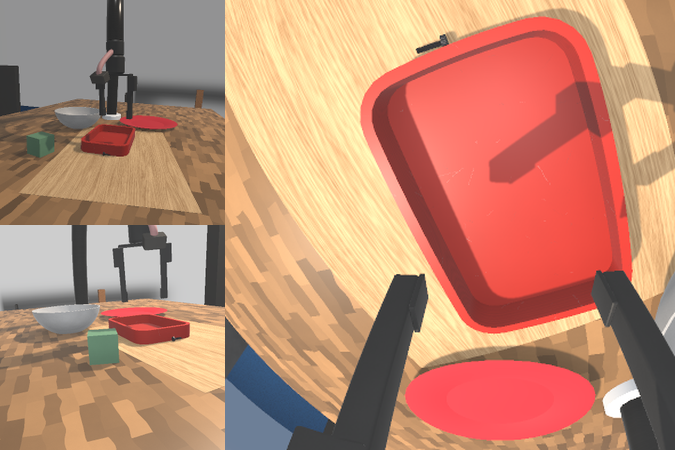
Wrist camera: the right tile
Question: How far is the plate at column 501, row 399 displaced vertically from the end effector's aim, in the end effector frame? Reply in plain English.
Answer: Viewed through the wrist-mounted camera, the plate at column 501, row 399 is displaced vertically from the gripper's boresight by 10.0 in down.

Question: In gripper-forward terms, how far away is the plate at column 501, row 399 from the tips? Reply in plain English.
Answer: Measured along the approach axis, the fingertips are short of the plate at column 501, row 399 by 3.2 in.

